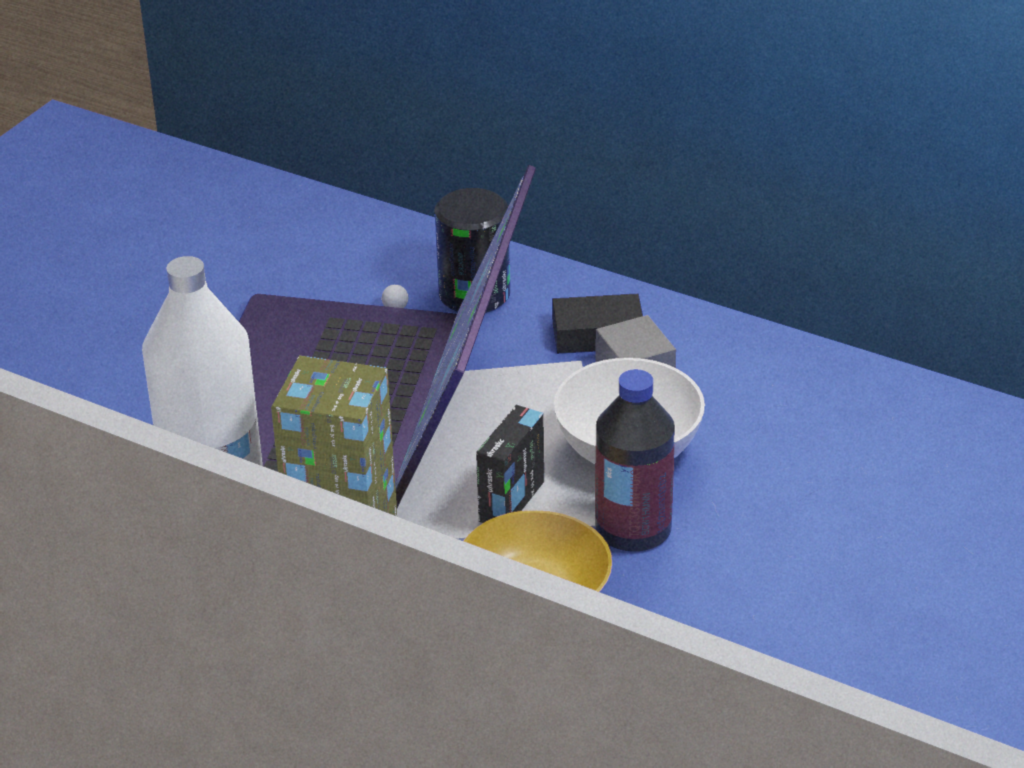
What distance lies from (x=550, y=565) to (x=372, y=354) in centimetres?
34.4

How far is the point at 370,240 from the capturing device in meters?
2.422

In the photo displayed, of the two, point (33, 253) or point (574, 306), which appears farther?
point (33, 253)

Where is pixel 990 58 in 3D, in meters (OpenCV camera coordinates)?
(0.467, -0.318, 2.220)

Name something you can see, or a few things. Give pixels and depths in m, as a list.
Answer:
- ball (395, 296): 2.301 m

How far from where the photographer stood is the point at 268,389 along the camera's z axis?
219.7 centimetres

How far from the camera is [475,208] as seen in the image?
226.8 centimetres

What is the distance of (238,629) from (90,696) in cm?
20.6

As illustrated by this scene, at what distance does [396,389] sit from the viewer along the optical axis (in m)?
2.194

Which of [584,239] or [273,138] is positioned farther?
[273,138]

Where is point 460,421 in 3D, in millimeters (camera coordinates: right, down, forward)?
(-49, 36, 2172)

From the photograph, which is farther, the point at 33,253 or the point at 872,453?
the point at 33,253

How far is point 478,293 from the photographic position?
205.7 centimetres

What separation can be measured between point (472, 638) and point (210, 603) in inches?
8.69

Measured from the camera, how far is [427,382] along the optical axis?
220.1 cm

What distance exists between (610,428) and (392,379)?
0.321 metres

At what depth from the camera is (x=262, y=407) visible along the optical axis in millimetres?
2175

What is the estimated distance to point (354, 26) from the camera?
103.26 inches
